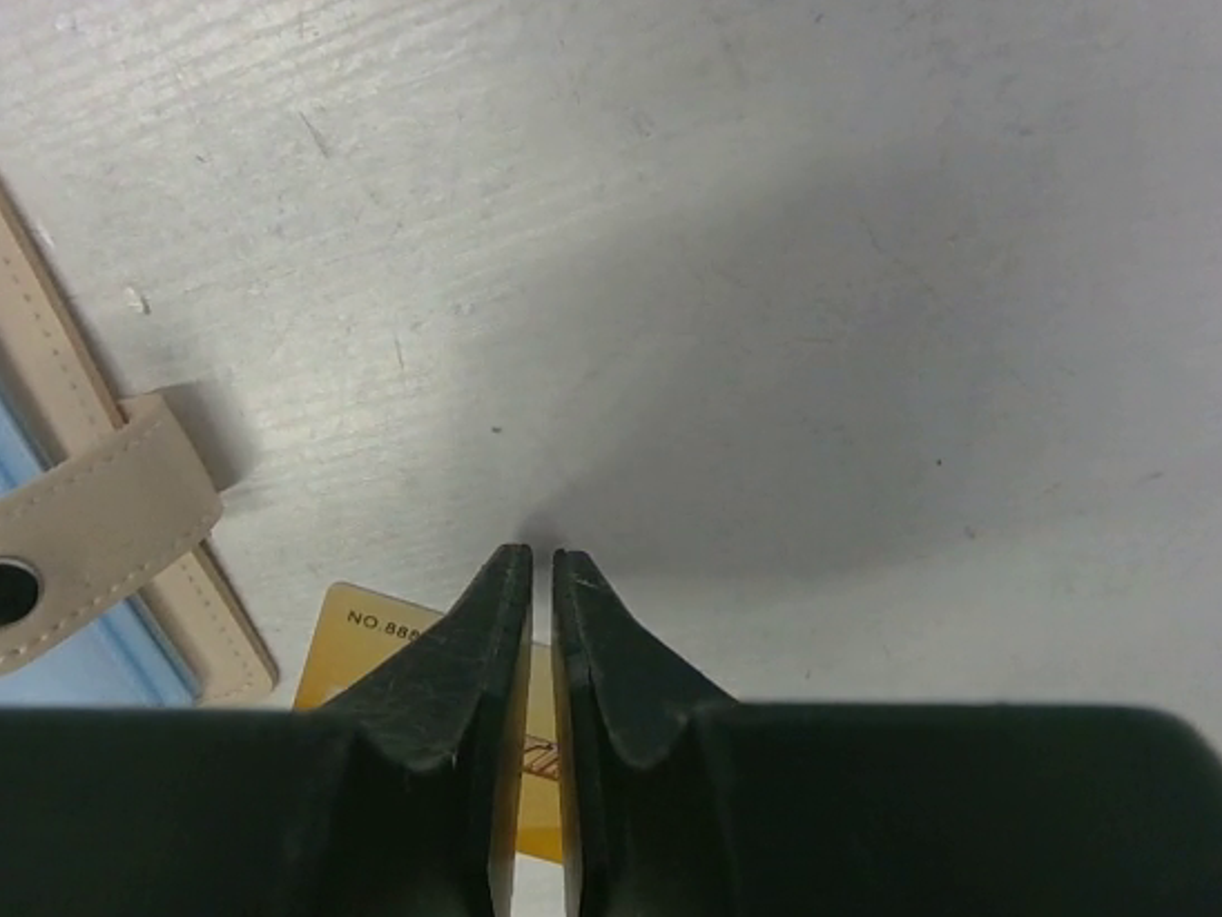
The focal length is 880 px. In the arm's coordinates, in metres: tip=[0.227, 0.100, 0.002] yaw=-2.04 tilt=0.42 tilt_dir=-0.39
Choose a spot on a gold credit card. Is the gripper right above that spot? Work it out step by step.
Gold credit card: at (366, 625)
Spot straight below the gripper: (541, 551)
Error right in the picture ≈ -0.032 m
Error up in the picture ≈ -0.016 m
Picture right, in the arm's axes = (cos(yaw), sin(yaw)) = (cos(-2.04), sin(-2.04)) = (-0.452, -0.892)
Picture up, in the arm's axes = (-sin(yaw), cos(yaw)) = (0.892, -0.452)
Move = error right × picture right + error up × picture up = -0.032 × (-0.452, -0.892) + (-0.016) × (0.892, -0.452) = (0.000, 0.036) m
Goal = tip + move = (0.227, 0.100) + (0.000, 0.036) = (0.227, 0.136) m
Length of the move = √(0.000² + 0.036²) = 0.036 m
Lined up (within 0.02 m)? 0.036 ≥ 0.02, so no
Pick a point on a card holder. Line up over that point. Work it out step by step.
Card holder: at (39, 512)
Spot straight below the gripper: (541, 551)
Error right in the picture ≈ -0.067 m
Error up in the picture ≈ 0.023 m
Picture right, in the arm's axes = (cos(yaw), sin(yaw)) = (cos(-2.04), sin(-2.04)) = (-0.452, -0.892)
Picture up, in the arm's axes = (-sin(yaw), cos(yaw)) = (0.892, -0.452)
Move = error right × picture right + error up × picture up = -0.067 × (-0.452, -0.892) + 0.023 × (0.892, -0.452) = (0.051, 0.049) m
Goal = tip + move = (0.227, 0.100) + (0.051, 0.049) = (0.278, 0.149) m
Length of the move = √(0.051² + 0.049²) = 0.071 m
Already lined up (within 0.02 m)? 0.071 ≥ 0.02, so no
